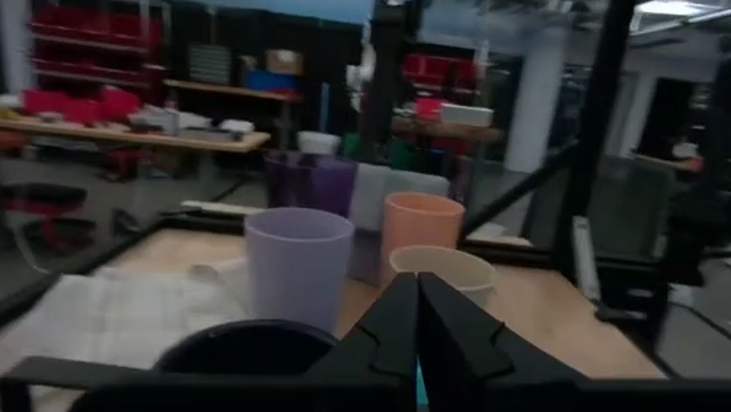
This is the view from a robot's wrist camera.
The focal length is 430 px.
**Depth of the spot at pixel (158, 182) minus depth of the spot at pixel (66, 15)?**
-2.5 ft

